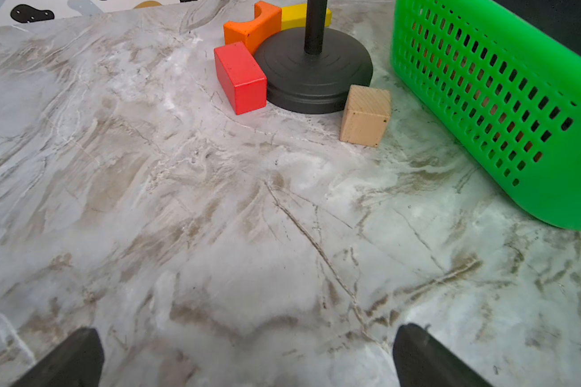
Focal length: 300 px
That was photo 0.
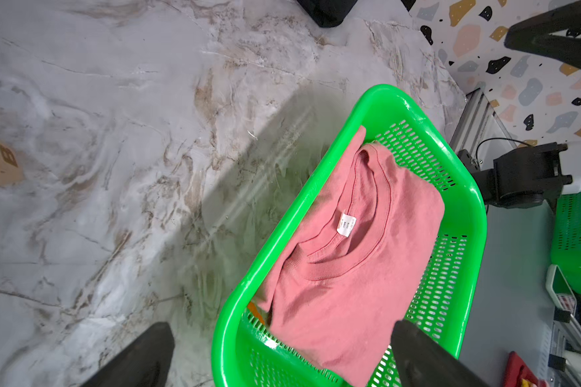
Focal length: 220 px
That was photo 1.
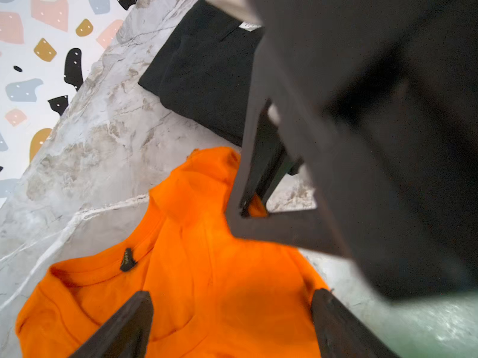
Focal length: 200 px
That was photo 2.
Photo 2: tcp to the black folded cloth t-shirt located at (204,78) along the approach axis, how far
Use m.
0.175

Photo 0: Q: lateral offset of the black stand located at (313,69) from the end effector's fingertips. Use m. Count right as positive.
0.054

